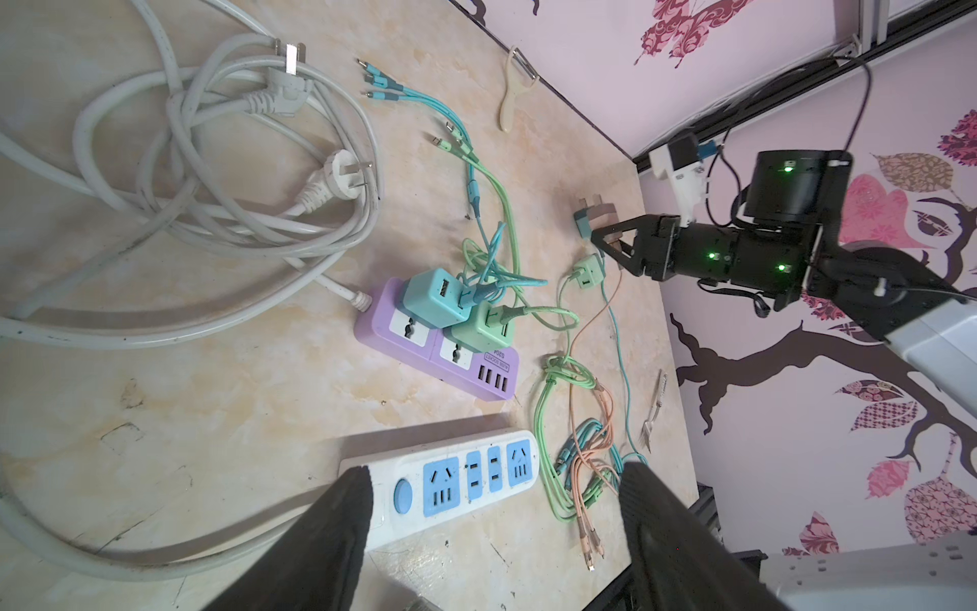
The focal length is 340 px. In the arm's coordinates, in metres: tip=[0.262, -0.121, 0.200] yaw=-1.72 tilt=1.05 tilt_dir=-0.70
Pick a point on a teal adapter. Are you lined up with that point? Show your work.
Teal adapter: at (432, 294)
Spot straight below the gripper: (295, 456)
Gap right in the image ≈ 0.048 m
Gap up in the image ≈ 0.097 m
Image right, in the arm's axes = (cos(yaw), sin(yaw)) = (cos(-1.72), sin(-1.72)) = (-0.149, -0.989)
Image up, in the arm's axes = (-sin(yaw), cos(yaw)) = (0.989, -0.149)
Move = gap right · image right + gap up · image up = 0.048 · (-0.149, -0.989) + 0.097 · (0.989, -0.149) = (0.089, -0.062) m
Goal = tip + move = (0.262, -0.121) + (0.089, -0.062) = (0.351, -0.183) m
Distance to move = √(0.089² + (-0.062)²) = 0.108 m
Lined up (within 0.02 m)? 0.108 ≥ 0.02, so no
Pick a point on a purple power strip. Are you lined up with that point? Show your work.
Purple power strip: at (384, 329)
Spot straight below the gripper: (295, 456)
Gap right in the image ≈ 0.037 m
Gap up in the image ≈ 0.080 m
Image right, in the arm's axes = (cos(yaw), sin(yaw)) = (cos(-1.72), sin(-1.72)) = (-0.149, -0.989)
Image up, in the arm's axes = (-sin(yaw), cos(yaw)) = (0.989, -0.149)
Move = gap right · image right + gap up · image up = 0.037 · (-0.149, -0.989) + 0.080 · (0.989, -0.149) = (0.074, -0.049) m
Goal = tip + move = (0.262, -0.121) + (0.074, -0.049) = (0.336, -0.170) m
Distance to move = √(0.074² + (-0.049)²) = 0.089 m
Lined up (within 0.02 m)? 0.089 ≥ 0.02, so no
